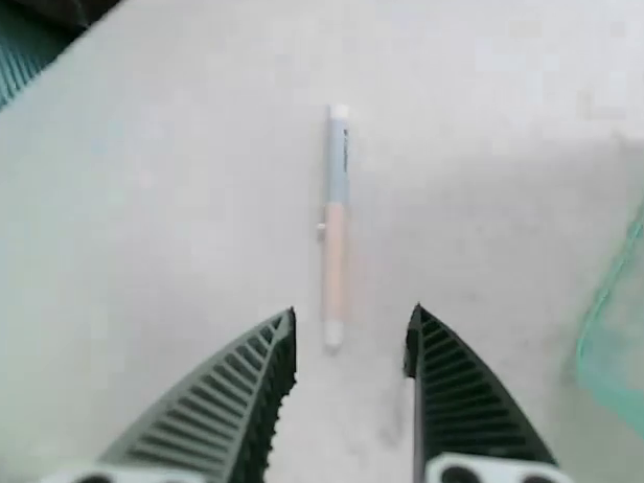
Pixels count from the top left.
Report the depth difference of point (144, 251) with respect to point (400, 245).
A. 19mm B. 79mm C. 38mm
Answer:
C
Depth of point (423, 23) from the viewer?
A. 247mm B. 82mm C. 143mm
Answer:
A
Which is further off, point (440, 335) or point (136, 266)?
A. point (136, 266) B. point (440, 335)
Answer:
A
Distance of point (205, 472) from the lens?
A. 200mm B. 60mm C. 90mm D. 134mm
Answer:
C
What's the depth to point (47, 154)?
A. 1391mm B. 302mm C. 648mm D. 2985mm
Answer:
B
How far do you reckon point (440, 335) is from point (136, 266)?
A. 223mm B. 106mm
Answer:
A
